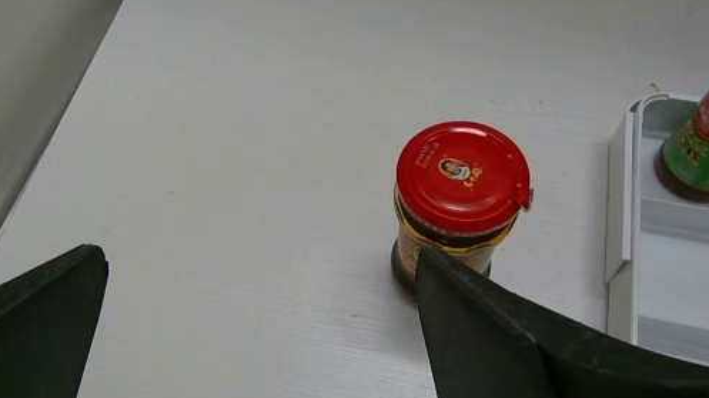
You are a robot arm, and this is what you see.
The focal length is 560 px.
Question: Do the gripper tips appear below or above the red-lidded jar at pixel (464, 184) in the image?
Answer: Below.

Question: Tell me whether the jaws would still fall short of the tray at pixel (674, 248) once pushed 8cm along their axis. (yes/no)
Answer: Yes.

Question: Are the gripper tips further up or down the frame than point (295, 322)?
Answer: Up.

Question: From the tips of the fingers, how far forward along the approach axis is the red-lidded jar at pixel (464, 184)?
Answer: About 10.1cm.

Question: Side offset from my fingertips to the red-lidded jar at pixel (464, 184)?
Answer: Right: 9.8cm.

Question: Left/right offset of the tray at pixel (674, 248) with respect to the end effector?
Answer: Right: 27.1cm.

